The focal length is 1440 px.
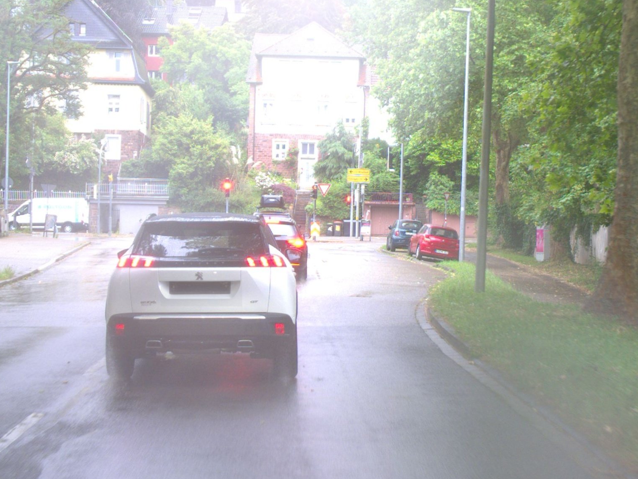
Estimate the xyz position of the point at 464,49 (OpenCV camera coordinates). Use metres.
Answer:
(4.95, -6.43, 48.98)

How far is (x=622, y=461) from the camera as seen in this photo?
8948 millimetres

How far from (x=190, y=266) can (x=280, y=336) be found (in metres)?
0.98

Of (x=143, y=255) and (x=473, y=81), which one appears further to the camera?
(x=473, y=81)

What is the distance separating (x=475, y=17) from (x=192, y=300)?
3877 centimetres

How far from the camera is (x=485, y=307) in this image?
67.0 feet

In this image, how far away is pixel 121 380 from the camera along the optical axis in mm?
12395

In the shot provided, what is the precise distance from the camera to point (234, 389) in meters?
12.4

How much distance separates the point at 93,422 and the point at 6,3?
6617 centimetres

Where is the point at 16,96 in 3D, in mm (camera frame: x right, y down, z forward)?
(-15859, -7426, 75535)

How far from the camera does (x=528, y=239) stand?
7160 centimetres

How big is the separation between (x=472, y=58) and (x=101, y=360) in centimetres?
3871

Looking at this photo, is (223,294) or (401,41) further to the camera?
(401,41)

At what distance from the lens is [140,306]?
12.4 m

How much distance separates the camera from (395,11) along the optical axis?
7265cm

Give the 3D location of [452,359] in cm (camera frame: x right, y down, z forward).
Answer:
(146, 130, 1569)

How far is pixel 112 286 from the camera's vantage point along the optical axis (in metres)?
12.7

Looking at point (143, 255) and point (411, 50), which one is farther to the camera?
point (411, 50)

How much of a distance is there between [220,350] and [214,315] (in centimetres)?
32

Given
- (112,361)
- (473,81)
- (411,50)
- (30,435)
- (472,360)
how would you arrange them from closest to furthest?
1. (30,435)
2. (112,361)
3. (472,360)
4. (473,81)
5. (411,50)

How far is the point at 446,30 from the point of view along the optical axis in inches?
1965

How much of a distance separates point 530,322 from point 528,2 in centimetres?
3476

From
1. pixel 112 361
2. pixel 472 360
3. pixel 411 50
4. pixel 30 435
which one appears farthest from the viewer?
pixel 411 50
